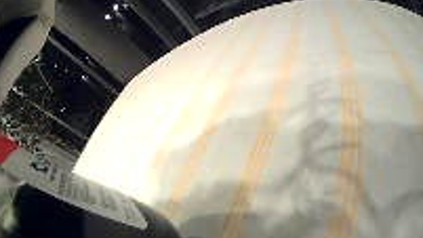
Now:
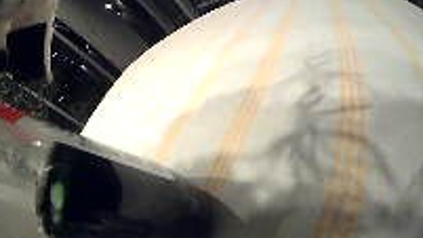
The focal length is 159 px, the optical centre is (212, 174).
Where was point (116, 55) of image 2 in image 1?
[117, 69]
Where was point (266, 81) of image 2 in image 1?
[268, 112]
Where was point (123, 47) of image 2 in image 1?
[124, 60]
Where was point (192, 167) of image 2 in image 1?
[203, 198]
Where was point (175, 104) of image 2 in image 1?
[181, 130]
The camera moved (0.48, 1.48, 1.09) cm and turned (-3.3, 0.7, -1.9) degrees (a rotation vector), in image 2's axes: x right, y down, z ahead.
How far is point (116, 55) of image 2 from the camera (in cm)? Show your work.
Match in image 1: (117, 69)
Lens distortion: too large to triangulate
Depth by eye: about 164.6 cm
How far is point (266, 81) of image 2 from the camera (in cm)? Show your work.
Match in image 1: (268, 112)
Lens distortion: too large to triangulate
Depth by eye: about 10.5 cm
